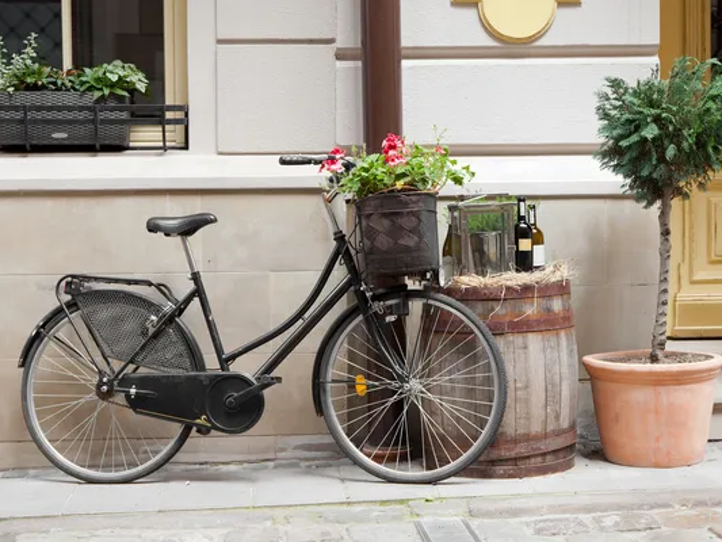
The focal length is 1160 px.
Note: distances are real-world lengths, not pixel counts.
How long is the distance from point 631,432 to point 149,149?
2.60m

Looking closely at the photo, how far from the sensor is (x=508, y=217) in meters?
5.09

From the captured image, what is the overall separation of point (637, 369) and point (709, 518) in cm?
81

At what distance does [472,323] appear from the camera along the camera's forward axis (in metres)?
4.87

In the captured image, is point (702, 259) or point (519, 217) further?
point (702, 259)

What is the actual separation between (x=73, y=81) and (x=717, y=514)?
343 cm

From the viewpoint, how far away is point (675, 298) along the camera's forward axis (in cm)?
607

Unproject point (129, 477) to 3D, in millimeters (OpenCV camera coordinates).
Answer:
(-1019, 909, 5104)

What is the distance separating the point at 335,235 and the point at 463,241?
0.57 m

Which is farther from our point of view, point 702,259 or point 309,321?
point 702,259

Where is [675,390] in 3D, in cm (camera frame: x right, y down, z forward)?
(138, 53, 511)

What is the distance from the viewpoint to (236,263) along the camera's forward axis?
17.7 ft

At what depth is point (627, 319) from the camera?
220 inches

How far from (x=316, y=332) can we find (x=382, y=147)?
3.04ft

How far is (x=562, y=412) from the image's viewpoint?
505 cm

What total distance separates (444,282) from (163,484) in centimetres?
153

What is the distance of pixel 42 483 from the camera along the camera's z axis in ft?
16.9

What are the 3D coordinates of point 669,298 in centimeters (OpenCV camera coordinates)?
(162, 15, 609)

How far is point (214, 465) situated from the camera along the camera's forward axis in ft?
17.8

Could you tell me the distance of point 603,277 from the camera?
5.56 m
